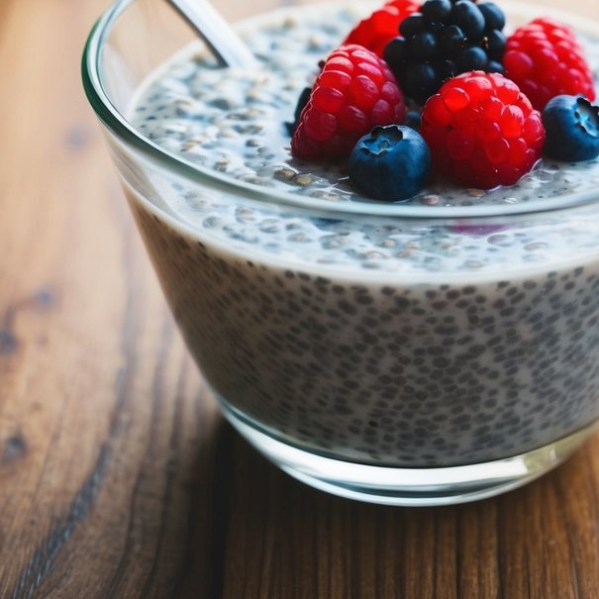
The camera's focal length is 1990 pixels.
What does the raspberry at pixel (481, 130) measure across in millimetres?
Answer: ~22 millimeters
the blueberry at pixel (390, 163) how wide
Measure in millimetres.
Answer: ~14 millimeters
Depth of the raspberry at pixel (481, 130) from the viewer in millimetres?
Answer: ~350 millimeters
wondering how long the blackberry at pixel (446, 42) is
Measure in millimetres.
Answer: ~24 millimeters
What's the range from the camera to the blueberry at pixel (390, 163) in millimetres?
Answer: ~345 millimeters
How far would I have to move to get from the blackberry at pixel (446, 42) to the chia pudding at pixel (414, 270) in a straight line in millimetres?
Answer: ~60 millimeters
